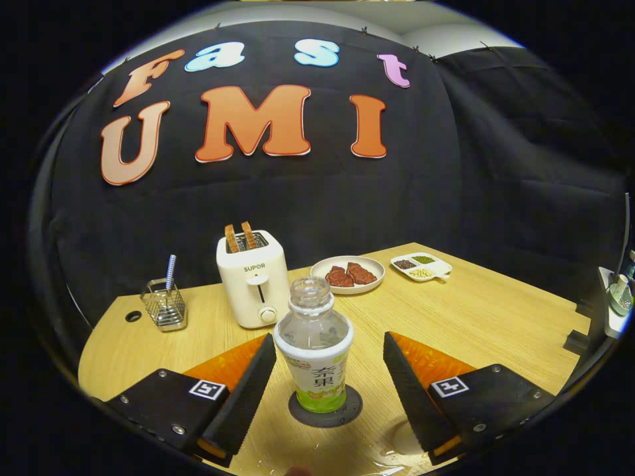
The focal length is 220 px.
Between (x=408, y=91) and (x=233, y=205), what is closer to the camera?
(x=233, y=205)

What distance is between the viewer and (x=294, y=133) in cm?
57.2

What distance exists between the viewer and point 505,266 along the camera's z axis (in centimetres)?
70.5

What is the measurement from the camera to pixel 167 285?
332 mm

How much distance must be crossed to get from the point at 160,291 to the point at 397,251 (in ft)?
2.260

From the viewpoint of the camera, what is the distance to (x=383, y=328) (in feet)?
1.090

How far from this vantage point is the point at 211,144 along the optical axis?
0.492 m

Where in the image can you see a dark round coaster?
(328, 420)

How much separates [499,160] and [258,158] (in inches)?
38.81

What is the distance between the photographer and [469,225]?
34.28 inches

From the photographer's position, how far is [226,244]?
0.387m

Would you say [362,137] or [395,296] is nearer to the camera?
[395,296]

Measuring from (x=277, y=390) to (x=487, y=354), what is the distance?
32.4 cm

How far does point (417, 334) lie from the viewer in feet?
0.991

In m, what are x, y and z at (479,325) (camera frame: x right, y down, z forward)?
(0.296, 0.183, 0.285)

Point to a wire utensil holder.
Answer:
(164, 305)

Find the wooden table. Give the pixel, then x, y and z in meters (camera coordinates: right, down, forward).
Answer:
[483, 317], at (0.320, 0.175, 0.302)

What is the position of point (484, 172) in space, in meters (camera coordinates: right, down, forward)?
(0.761, -0.359, 0.739)

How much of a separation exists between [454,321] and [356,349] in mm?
196

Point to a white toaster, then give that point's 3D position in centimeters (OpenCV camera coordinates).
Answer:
(252,277), at (-9.6, 6.7, 30.5)

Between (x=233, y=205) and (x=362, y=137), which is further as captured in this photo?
(x=362, y=137)
